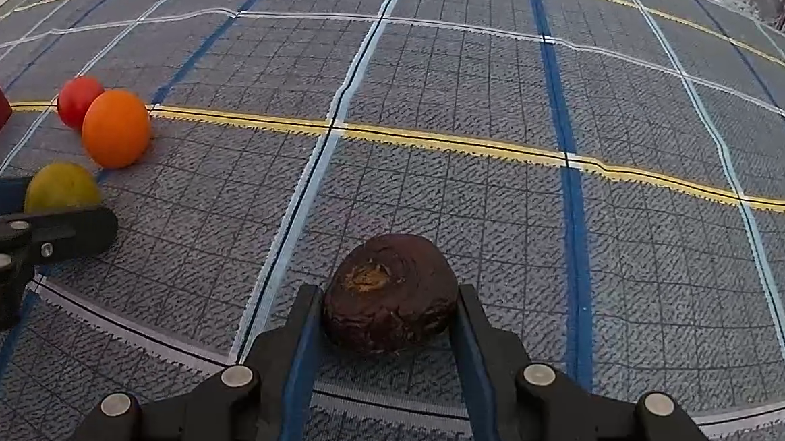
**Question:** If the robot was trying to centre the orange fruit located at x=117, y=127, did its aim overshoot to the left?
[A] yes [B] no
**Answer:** [B]

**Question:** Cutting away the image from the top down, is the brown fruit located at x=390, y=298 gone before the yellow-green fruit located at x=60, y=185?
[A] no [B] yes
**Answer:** [A]

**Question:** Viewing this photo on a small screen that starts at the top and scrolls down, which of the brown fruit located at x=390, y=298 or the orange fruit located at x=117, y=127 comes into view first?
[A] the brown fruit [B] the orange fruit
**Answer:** [B]

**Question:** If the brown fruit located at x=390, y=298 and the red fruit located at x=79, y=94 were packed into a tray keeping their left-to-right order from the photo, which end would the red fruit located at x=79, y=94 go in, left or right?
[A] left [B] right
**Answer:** [A]

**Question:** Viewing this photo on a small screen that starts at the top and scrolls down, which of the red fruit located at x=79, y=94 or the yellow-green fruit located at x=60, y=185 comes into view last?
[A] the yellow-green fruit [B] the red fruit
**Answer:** [A]

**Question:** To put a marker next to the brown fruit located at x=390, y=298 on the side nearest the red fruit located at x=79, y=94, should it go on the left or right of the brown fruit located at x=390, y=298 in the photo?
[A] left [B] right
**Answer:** [A]

